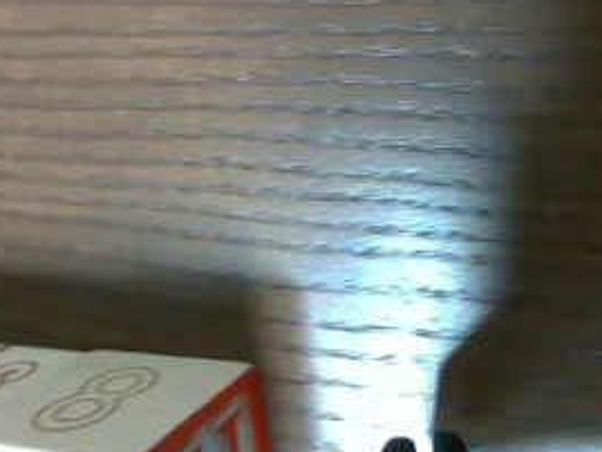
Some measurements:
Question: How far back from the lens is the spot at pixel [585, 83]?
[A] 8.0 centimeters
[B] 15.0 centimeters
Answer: [A]

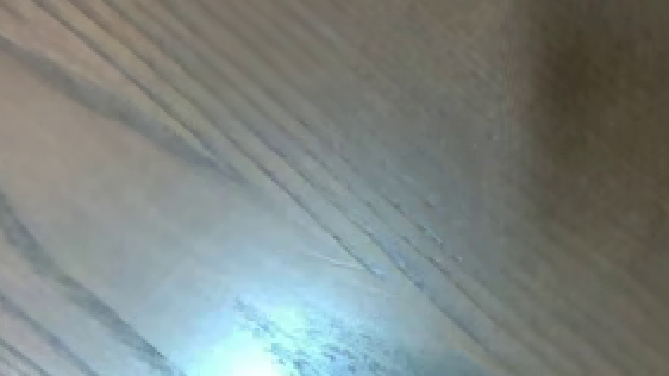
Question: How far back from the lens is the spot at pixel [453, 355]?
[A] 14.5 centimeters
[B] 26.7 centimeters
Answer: [B]

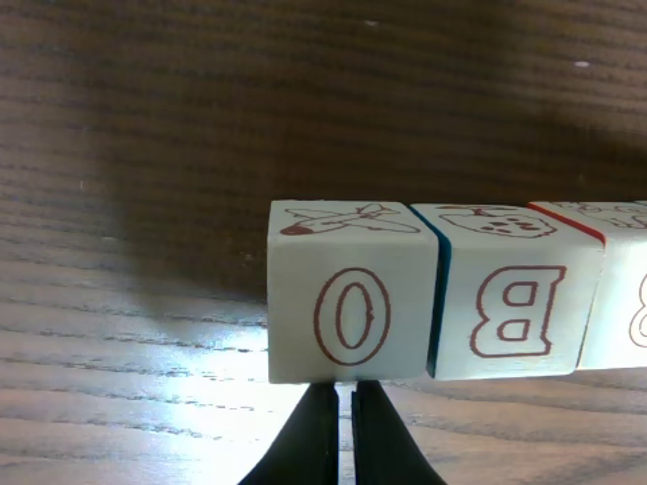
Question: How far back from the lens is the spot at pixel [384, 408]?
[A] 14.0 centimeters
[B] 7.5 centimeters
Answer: [B]

